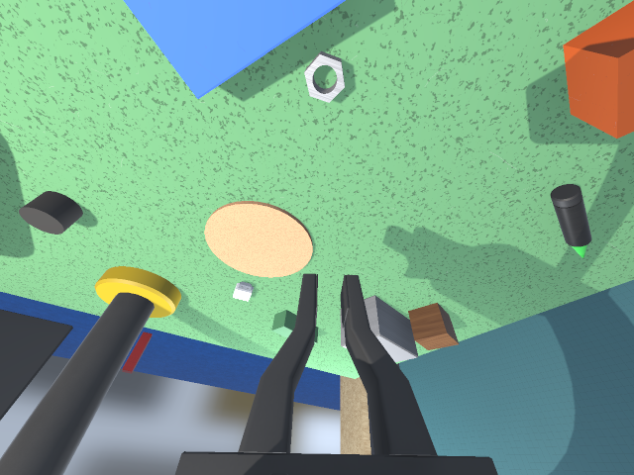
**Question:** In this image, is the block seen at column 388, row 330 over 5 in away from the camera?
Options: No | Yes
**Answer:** Yes

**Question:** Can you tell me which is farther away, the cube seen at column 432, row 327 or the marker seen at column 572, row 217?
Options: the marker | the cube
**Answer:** the cube

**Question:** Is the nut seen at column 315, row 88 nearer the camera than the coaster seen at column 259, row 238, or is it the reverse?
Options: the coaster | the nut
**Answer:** the nut

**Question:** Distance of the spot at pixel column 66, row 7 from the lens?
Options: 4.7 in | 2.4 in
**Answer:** 4.7 in

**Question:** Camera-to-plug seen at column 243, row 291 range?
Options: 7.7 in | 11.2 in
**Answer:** 11.2 in

